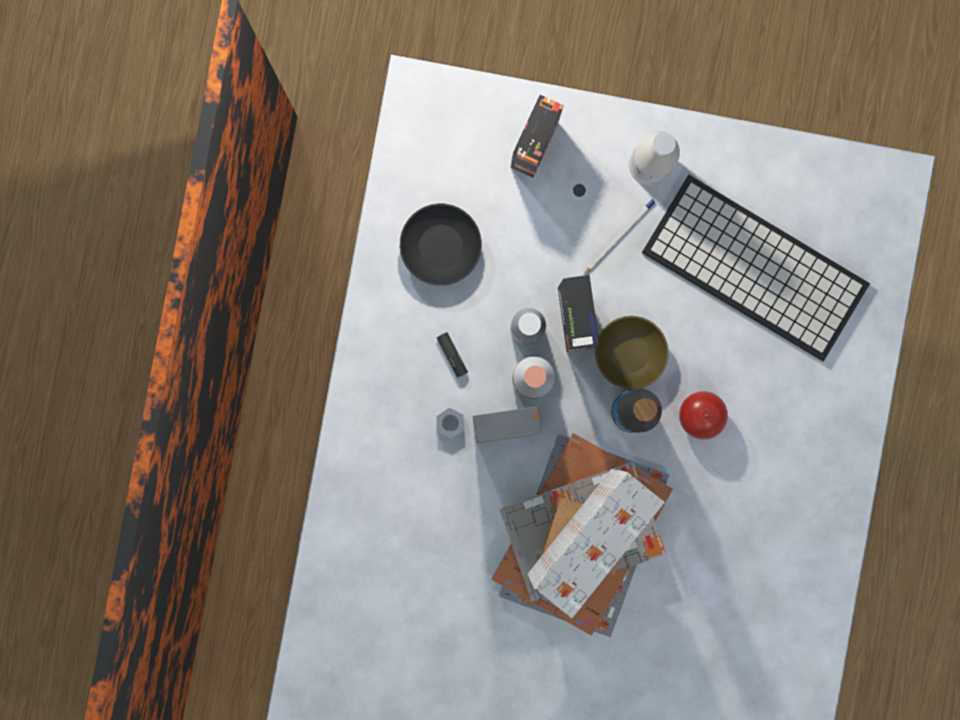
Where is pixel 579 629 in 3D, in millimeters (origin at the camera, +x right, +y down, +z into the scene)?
(141, 381, 3117)

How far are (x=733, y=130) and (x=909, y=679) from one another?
53.30 inches

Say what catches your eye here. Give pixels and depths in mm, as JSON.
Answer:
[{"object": "box", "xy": [578, 313], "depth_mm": 2948}, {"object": "bowl", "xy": [440, 244], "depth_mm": 3131}]

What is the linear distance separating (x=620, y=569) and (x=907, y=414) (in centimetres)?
116.7

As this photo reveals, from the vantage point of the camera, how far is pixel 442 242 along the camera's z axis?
10.272ft

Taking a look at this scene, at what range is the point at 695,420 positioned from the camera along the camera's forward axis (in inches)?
120.79

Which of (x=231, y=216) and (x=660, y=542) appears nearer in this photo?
(x=660, y=542)

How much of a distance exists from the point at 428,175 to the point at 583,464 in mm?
466

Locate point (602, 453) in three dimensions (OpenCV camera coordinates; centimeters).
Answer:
(17.2, 13.1, 309.7)

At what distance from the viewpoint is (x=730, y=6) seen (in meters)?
4.088

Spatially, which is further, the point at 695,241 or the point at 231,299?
the point at 231,299

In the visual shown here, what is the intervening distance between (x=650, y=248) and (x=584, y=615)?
20.72 inches

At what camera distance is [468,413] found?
312.7 cm

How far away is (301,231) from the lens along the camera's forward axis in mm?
4067

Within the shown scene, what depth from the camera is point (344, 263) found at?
4066mm

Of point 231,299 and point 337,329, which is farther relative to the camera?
point 337,329

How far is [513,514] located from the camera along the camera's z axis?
3.078 meters

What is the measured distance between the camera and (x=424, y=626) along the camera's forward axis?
3.115m
